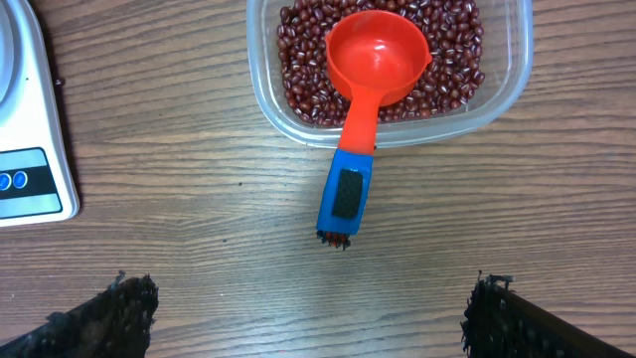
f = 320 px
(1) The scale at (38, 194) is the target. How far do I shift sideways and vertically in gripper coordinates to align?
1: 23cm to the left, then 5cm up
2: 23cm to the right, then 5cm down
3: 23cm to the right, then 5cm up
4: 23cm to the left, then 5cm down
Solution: 4
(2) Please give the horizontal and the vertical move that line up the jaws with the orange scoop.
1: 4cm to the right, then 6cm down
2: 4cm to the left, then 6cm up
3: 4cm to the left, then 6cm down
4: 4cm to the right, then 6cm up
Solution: 4
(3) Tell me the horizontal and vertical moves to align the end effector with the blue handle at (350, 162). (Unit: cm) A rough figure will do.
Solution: 2cm to the right, then 0cm up
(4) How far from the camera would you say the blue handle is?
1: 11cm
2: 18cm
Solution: 2
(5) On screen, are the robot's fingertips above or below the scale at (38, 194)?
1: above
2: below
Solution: 2
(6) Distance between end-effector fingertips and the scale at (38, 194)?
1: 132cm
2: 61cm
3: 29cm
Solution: 3
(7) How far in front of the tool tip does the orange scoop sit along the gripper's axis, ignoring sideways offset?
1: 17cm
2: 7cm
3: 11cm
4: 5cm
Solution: 1
